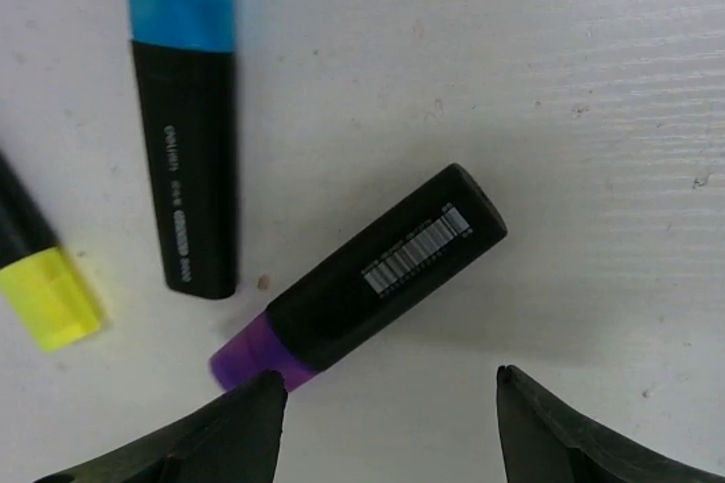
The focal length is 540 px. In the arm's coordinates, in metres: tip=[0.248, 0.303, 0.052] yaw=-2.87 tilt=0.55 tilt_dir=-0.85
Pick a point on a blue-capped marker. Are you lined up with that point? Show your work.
Blue-capped marker: pixel (181, 16)
Where the gripper would land: (410, 344)
Error right in the picture ≈ -0.049 m
Error up in the picture ≈ 0.093 m
Picture right, in the arm's axes = (cos(yaw), sin(yaw)) = (cos(-2.87), sin(-2.87)) = (-0.963, -0.268)
Picture up, in the arm's axes = (-sin(yaw), cos(yaw)) = (0.268, -0.963)
Move = error right × picture right + error up × picture up = -0.049 × (-0.963, -0.268) + 0.093 × (0.268, -0.963) = (0.072, -0.076) m
Goal = tip + move = (0.248, 0.303) + (0.072, -0.076) = (0.320, 0.227) m
Distance to move = √(0.072² + (-0.076)²) = 0.105 m
Lined up (within 0.02 m)? 0.105 ≥ 0.02, so no
